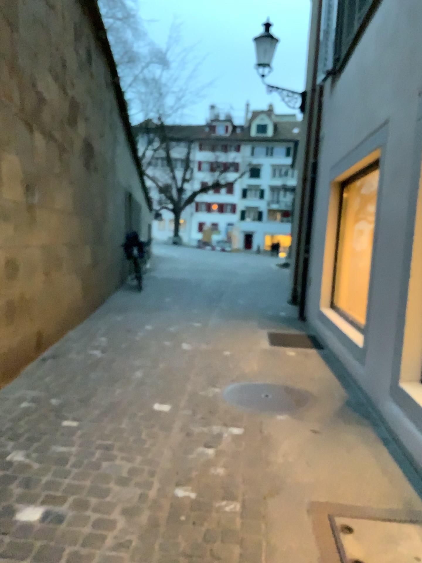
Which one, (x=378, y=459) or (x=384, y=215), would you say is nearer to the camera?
(x=378, y=459)

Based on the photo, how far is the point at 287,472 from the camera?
8.27ft

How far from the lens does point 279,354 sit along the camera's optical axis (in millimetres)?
4891

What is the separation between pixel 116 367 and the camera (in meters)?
4.12

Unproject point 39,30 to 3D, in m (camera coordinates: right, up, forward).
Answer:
(-1.52, 2.17, 4.24)

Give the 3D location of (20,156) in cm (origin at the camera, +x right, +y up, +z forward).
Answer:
(-142, 89, 356)

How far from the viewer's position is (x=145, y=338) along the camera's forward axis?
197 inches

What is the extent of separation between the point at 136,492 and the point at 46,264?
2.61 m

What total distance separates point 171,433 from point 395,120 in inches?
105

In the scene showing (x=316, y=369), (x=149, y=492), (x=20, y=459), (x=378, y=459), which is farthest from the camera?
(x=316, y=369)

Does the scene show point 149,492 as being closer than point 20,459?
Yes

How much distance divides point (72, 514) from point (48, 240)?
283 centimetres

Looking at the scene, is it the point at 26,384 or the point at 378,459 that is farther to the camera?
the point at 26,384

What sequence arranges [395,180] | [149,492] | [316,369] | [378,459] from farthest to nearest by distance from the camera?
1. [316,369]
2. [395,180]
3. [378,459]
4. [149,492]

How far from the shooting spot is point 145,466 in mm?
2520

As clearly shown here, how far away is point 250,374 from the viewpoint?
13.9 feet

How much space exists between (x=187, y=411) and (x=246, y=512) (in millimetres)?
1213

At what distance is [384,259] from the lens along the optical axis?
3.52 meters

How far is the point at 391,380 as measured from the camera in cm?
324

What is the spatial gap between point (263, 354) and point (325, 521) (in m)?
2.78

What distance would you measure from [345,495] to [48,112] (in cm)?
398

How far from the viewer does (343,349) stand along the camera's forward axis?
15.2 feet

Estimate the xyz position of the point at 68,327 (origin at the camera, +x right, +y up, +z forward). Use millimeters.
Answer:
(-1478, -545, 4961)
